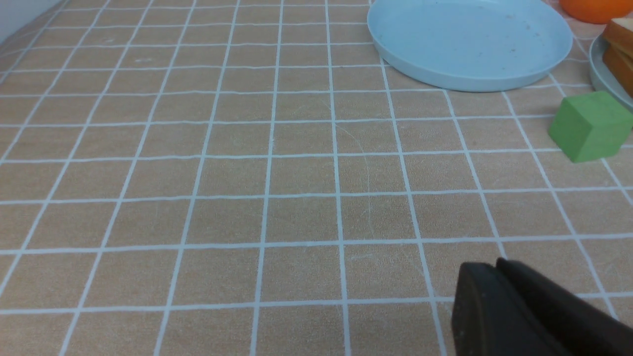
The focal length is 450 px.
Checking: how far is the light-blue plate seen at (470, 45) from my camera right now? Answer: 44.1 cm
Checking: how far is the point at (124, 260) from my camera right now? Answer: 26.0 cm
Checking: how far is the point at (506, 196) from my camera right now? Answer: 29.8 cm
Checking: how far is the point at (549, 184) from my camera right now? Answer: 30.7 cm
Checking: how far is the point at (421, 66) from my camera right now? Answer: 38.3 cm
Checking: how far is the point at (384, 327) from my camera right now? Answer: 23.1 cm
